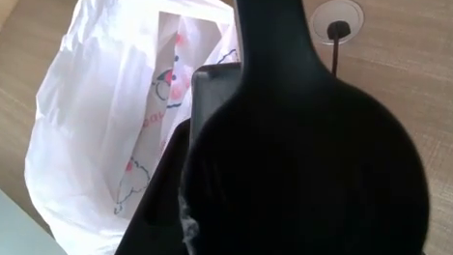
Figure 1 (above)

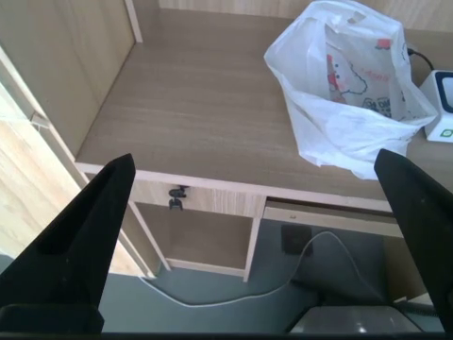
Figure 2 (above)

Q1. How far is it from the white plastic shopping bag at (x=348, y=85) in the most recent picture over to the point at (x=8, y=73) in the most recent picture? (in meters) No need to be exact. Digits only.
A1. 0.54

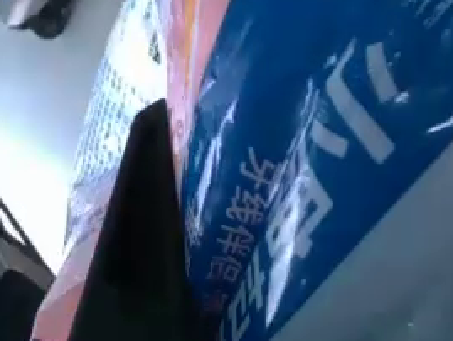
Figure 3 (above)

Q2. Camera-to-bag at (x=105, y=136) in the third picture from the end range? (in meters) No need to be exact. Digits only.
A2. 0.41

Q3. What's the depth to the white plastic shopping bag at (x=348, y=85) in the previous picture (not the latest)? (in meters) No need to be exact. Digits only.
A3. 0.60

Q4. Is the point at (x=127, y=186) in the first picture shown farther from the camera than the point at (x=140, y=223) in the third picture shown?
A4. Yes

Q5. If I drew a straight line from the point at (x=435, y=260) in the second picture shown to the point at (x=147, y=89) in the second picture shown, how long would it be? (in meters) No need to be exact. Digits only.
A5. 0.57

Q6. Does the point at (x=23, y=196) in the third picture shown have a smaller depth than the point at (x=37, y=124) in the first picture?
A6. No

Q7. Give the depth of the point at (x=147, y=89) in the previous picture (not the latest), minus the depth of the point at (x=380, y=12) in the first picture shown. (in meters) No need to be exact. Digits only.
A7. 0.23

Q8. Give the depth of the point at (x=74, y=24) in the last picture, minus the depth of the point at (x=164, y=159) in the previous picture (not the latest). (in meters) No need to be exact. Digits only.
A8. 1.51

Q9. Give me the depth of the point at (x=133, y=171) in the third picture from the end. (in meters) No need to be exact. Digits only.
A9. 0.40

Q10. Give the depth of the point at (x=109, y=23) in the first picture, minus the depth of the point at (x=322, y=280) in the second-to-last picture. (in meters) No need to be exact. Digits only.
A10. -0.67

